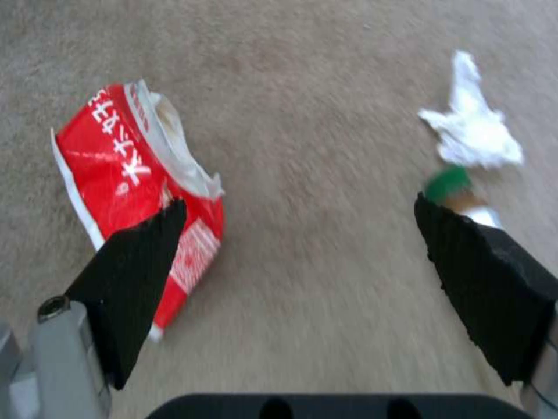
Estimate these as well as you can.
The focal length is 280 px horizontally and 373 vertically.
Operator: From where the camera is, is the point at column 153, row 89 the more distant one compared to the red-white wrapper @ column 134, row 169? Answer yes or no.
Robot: Yes
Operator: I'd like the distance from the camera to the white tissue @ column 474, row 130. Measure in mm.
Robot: 327 millimeters
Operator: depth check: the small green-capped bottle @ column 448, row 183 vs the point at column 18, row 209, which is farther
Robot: The small green-capped bottle @ column 448, row 183
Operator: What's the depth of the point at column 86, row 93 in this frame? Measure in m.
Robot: 0.301 meters
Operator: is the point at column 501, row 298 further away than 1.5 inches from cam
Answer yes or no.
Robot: Yes
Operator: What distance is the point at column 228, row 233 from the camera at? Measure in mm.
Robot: 258 millimeters
